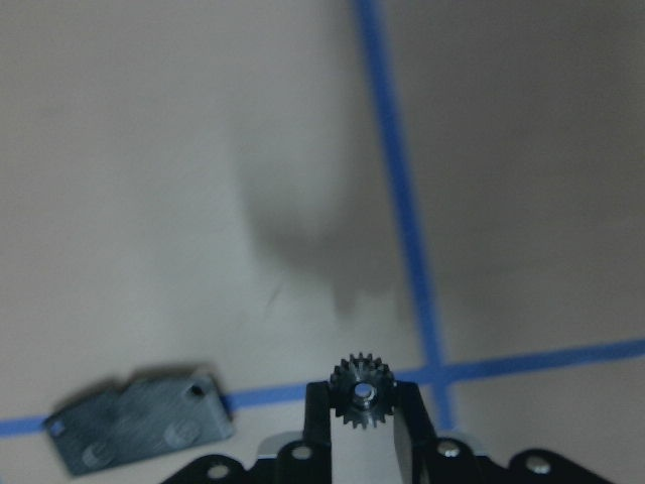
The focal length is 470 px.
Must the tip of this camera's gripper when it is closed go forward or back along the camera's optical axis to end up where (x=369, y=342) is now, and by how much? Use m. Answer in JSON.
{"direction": "forward", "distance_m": 0.064}

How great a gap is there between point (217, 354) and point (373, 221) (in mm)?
100

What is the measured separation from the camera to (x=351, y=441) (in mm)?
237

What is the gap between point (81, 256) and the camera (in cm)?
22.0

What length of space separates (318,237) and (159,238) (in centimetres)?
7.4

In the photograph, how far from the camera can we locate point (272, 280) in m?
0.218

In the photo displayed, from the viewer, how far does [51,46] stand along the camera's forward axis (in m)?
0.199

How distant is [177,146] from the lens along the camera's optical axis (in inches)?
8.07

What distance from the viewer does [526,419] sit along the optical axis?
23.1 cm

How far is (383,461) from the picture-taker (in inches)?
9.43

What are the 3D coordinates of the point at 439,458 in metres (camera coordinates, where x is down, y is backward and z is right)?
(0.050, -0.110, 0.027)

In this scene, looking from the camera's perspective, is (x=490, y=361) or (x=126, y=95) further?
(x=490, y=361)

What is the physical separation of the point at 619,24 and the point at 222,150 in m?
0.171

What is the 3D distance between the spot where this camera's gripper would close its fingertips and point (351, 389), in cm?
1.6

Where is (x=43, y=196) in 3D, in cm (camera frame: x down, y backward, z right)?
(-2.2, -21.4, -12.9)

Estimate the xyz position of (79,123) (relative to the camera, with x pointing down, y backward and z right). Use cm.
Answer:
(-5.3, -20.6, -10.9)

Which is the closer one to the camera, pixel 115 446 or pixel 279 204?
pixel 279 204

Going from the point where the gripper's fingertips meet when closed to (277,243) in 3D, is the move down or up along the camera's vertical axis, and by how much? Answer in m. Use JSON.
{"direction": "up", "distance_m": 0.058}

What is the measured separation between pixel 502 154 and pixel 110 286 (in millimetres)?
189

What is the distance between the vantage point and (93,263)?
0.723 feet

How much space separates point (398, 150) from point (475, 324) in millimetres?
89

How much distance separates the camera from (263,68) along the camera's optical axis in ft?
0.640

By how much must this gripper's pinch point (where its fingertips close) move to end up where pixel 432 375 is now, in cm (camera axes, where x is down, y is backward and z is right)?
(0.7, -6.7, 4.0)

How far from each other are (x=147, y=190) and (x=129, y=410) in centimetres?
11.1

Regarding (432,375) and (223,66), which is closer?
(223,66)
